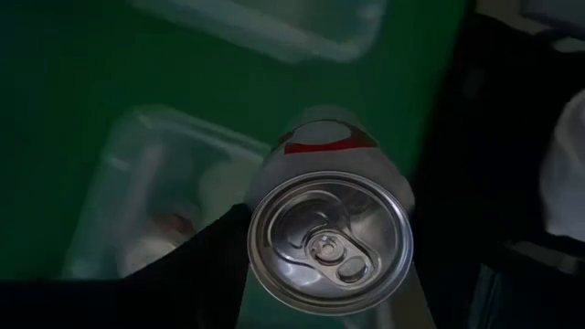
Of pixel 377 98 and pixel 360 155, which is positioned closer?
pixel 360 155

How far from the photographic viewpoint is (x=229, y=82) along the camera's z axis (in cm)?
37.7

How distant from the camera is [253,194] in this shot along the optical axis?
0.103 m

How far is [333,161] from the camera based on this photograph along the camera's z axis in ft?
0.321

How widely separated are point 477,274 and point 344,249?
0.041 metres

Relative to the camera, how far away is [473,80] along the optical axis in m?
0.436

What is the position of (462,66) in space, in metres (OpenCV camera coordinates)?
(0.255, -0.154, 0.447)

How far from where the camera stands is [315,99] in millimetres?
410

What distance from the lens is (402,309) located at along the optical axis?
19.43 inches

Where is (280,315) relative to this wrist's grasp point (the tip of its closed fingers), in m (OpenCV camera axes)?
(-0.031, 0.192, 0.310)

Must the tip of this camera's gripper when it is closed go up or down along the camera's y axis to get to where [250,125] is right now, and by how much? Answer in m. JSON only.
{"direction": "up", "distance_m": 0.074}

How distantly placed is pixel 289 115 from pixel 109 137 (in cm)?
22.2

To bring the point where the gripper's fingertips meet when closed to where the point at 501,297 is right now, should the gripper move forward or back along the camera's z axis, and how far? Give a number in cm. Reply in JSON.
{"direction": "back", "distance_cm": 5.3}

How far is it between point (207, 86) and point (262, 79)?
0.071 m

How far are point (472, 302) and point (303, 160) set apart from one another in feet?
0.197

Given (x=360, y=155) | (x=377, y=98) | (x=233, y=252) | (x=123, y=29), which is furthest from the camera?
(x=377, y=98)

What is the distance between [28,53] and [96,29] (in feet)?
0.237

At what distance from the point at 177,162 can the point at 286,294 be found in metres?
0.310

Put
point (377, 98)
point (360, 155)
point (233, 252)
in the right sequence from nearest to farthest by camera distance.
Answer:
point (233, 252) < point (360, 155) < point (377, 98)

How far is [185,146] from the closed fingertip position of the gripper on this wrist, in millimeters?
303

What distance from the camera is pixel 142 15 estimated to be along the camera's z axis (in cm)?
34.2

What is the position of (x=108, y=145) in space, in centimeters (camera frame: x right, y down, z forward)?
(-22.0, -2.6, 34.7)

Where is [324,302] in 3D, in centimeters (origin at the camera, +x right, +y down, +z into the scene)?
(1.0, 4.6, 10.0)

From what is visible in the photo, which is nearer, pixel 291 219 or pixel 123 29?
pixel 291 219

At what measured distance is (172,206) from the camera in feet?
1.229

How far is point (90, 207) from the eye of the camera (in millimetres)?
349

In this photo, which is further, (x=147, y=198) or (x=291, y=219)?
(x=147, y=198)
